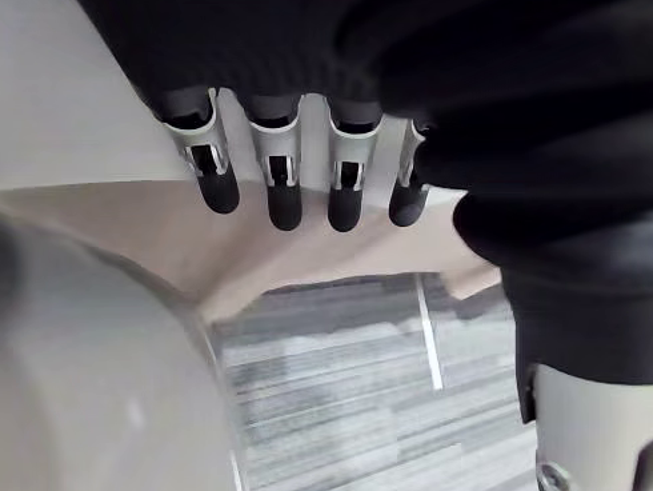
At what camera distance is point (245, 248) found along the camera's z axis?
18.5 cm

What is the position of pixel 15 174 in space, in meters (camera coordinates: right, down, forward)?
(-0.094, -0.021, 0.135)

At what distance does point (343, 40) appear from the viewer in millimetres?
66

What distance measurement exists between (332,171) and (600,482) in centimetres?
11.8

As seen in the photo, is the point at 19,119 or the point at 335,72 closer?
the point at 335,72

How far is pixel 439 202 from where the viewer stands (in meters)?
0.17

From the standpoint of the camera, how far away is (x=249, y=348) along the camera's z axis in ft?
1.97

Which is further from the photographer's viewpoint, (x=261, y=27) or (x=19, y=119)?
(x=19, y=119)

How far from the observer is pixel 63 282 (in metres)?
0.15

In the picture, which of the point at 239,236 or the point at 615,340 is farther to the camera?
the point at 239,236

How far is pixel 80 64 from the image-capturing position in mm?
112

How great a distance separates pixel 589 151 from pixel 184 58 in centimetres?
7.2

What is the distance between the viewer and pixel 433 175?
0.07 metres

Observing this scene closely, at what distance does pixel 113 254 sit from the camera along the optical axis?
0.545 feet

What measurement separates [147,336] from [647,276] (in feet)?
0.53

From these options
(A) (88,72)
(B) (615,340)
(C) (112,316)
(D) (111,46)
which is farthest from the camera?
(C) (112,316)

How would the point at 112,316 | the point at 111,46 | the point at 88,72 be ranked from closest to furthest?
1. the point at 111,46
2. the point at 88,72
3. the point at 112,316

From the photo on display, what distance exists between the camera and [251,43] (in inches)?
2.91

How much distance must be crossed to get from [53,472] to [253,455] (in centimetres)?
49.5

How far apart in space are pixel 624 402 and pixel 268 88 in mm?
90

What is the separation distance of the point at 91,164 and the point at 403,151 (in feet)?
0.32

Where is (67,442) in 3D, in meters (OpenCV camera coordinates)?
(-0.086, 0.066, 0.138)

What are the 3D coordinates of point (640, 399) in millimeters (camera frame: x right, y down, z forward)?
(52, 25, 60)
